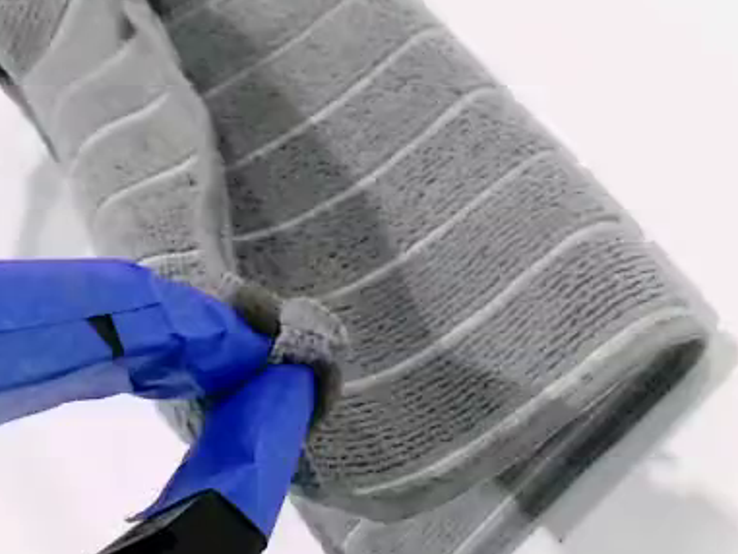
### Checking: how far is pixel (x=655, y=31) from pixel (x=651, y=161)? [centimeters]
3.0

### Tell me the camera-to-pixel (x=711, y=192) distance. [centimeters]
19.9

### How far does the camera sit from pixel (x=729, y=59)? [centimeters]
19.4

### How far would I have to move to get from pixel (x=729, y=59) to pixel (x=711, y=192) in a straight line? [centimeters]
3.0

